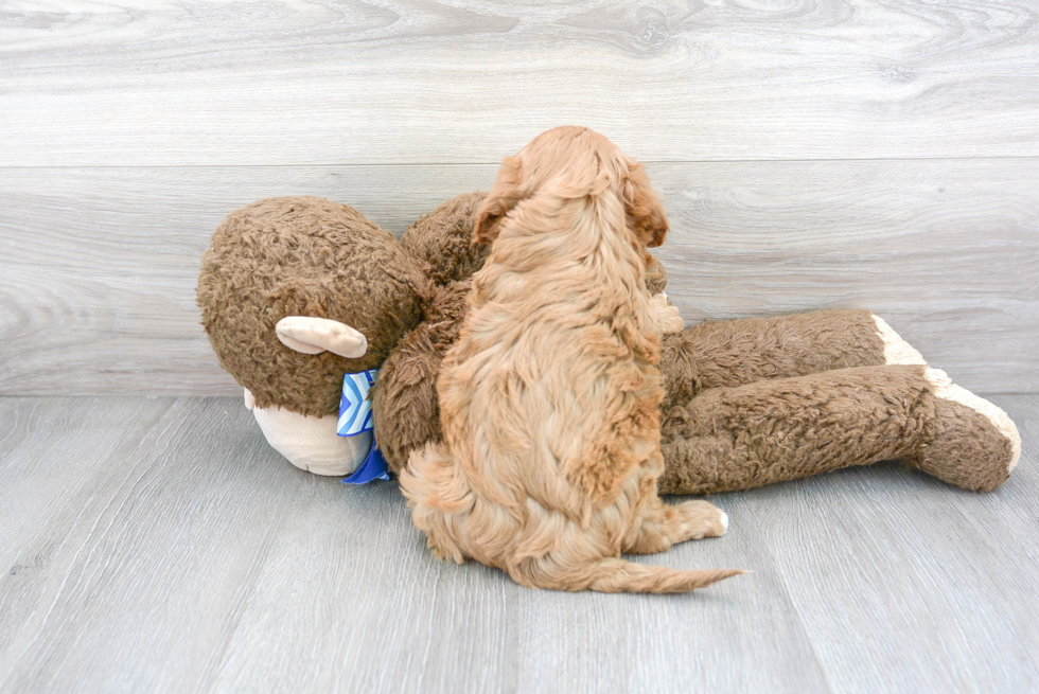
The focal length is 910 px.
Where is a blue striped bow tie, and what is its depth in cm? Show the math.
Position in the image: (360, 424)
Opposite edges: (353, 374), (368, 481)
Span in pixels = √((368 - 353)² + (481 - 374)²) = 108 px
Physical span ≈ 6.9 cm
Distance from the camera = focal length · physical span / span in pixels = 910 · 6.9 / 108 = 58.1 cm
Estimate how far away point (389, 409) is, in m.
0.558
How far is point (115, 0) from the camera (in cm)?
63.1
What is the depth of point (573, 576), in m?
0.503
